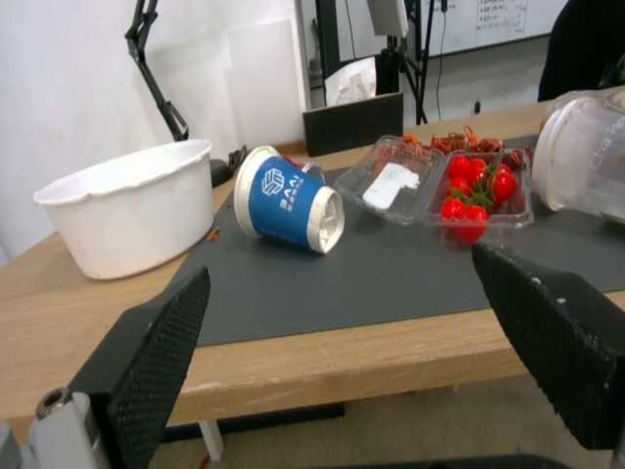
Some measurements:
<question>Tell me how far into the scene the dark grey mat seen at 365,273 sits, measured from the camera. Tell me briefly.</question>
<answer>32.1 centimeters from the camera.</answer>
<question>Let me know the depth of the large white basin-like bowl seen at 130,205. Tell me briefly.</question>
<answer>Estimated at 36.9 centimeters.</answer>
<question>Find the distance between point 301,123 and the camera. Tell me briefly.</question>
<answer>Its depth is about 78.7 centimeters.</answer>
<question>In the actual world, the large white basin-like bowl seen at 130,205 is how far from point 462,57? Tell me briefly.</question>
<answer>Best guess: 289.8 centimeters.</answer>
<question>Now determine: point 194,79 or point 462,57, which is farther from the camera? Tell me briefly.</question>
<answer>That's point 462,57.</answer>
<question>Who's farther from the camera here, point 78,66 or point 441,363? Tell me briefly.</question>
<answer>Point 78,66 is further away.</answer>
